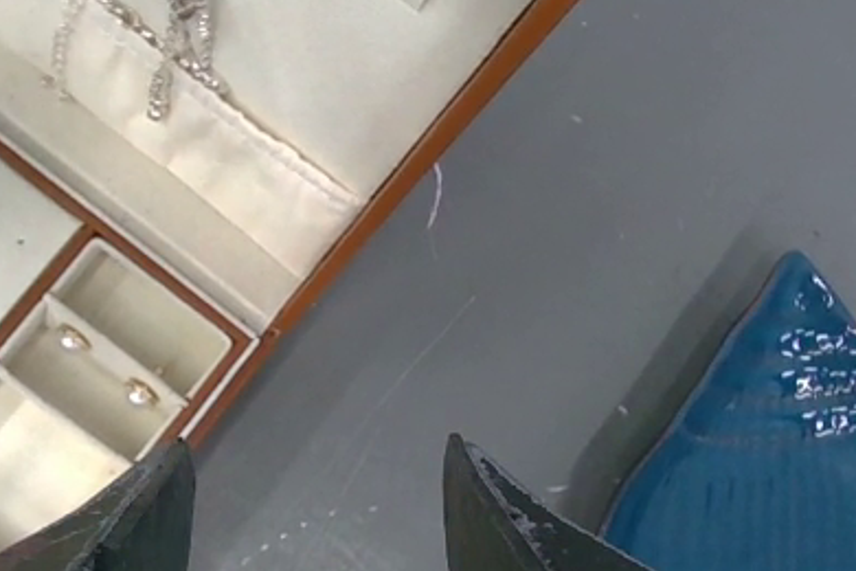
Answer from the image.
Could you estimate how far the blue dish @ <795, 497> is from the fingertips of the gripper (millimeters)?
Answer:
269
